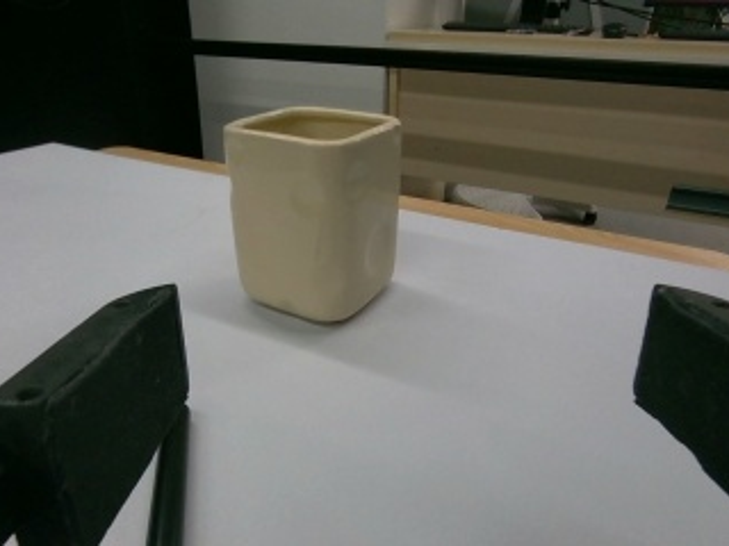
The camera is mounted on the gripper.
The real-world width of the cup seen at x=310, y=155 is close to 0.094 meters.
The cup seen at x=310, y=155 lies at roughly 0.234 meters from the camera.
